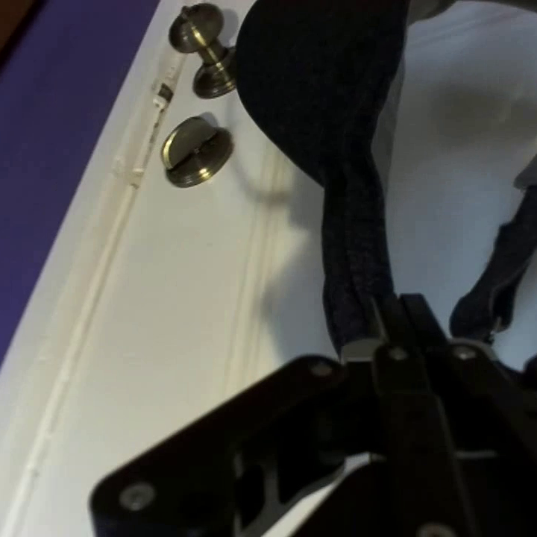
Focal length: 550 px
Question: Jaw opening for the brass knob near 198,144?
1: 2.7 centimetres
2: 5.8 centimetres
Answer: 2: 5.8 centimetres

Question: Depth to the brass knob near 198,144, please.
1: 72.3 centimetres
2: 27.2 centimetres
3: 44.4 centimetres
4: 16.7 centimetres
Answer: 3: 44.4 centimetres

